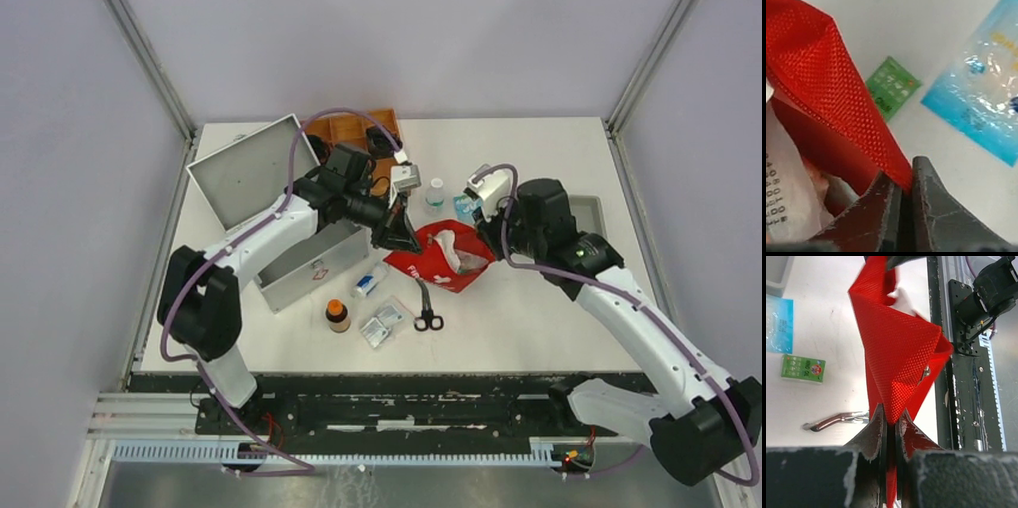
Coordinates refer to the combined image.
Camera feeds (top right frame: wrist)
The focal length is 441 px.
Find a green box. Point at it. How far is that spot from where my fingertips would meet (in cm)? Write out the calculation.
Where the fingertips would meet: pixel (909, 164), depth ~ 14.9 cm
Green box: pixel (893, 84), depth ~ 33.6 cm
Forward = object depth - fingertip depth = 33.6 - 14.9 = 18.7 cm
Right of the fingertips ~ -1.4 cm
Down from the fingertips ~ -4.0 cm
Straight-line distance = sqrt(forward**2 + right**2 + down**2) = sqrt(18.7**2 + (-1.4)**2 + (-4.0)**2) = 19.2 cm
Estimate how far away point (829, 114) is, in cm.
11.5
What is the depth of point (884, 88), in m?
0.335
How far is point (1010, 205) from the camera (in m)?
0.364
